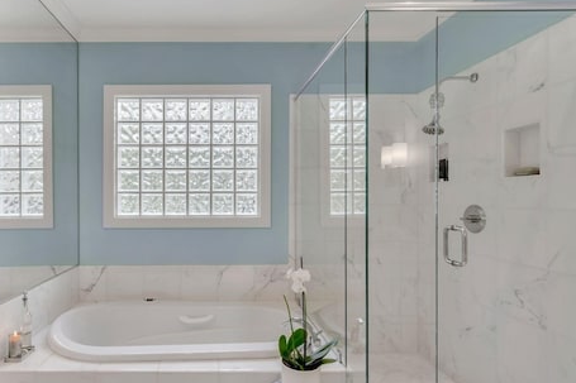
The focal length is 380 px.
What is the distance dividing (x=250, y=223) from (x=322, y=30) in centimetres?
153

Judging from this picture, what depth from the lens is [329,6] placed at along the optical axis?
103 inches

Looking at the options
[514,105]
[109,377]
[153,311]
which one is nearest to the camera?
[109,377]

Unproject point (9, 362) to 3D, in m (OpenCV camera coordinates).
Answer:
(-1.37, 0.84, 1.69)

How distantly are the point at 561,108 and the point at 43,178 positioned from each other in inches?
110

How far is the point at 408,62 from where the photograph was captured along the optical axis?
7.03ft

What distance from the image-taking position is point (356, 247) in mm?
1821

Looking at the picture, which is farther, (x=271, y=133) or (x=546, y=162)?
(x=271, y=133)

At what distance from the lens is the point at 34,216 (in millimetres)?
2153

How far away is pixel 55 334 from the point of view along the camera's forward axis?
6.21ft

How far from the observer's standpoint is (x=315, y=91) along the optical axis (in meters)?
2.56

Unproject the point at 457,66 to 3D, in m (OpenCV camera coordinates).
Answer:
(0.83, -0.62, 2.05)

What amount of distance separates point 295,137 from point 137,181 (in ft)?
4.11

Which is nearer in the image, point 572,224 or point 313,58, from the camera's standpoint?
point 572,224

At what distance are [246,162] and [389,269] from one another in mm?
1357

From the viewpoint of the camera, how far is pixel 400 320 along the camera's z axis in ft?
6.93

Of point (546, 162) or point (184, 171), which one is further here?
point (184, 171)

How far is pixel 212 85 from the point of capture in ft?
9.36

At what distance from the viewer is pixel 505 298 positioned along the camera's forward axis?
202 cm

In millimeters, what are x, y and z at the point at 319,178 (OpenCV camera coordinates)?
(185, -75, 2413)

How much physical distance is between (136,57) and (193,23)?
50cm

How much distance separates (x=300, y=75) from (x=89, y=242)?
2.04m

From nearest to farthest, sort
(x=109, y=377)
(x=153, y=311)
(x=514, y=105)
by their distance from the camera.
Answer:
1. (x=109, y=377)
2. (x=514, y=105)
3. (x=153, y=311)
